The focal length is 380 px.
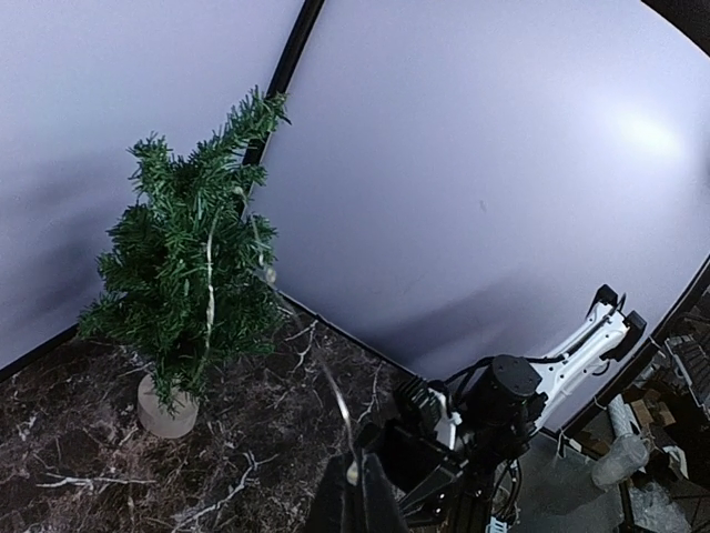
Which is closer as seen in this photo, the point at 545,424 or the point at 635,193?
the point at 635,193

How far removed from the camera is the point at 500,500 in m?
0.602

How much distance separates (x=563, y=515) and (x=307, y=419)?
0.596 metres

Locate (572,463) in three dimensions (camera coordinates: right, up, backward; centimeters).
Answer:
(57.2, -49.1, -75.2)

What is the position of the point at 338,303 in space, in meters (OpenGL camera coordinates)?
(-0.016, -0.087, -0.923)

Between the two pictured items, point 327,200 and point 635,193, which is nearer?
point 635,193

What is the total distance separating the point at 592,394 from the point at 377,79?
87.1 cm

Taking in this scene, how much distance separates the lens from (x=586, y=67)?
0.544 meters

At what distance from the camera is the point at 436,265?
0.797m

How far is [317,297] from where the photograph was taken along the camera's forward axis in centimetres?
93.8

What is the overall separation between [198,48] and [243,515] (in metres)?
0.697

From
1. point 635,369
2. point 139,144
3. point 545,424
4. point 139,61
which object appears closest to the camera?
point 139,144

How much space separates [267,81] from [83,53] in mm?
461

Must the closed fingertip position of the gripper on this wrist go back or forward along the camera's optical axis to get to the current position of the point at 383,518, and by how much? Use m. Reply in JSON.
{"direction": "back", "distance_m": 0.029}

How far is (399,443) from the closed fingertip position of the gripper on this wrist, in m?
0.283

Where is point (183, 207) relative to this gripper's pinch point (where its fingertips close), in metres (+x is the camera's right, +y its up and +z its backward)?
(-0.142, 0.106, -0.214)

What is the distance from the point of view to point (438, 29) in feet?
2.040

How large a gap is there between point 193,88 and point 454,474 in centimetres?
65.4

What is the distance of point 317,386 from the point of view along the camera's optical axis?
694 mm

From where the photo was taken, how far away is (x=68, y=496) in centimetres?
33.1

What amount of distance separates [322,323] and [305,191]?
30.1 centimetres

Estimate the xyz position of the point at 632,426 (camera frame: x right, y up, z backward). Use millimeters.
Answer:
(2345, -1295, -2300)

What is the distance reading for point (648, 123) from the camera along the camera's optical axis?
0.531m

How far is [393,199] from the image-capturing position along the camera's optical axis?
0.784m

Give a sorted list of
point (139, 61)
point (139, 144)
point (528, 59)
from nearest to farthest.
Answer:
1. point (139, 144)
2. point (139, 61)
3. point (528, 59)

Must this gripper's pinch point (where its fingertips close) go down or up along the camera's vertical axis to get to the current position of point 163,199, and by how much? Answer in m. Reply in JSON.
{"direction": "up", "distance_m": 0.111}

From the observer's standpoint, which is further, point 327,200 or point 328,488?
point 327,200
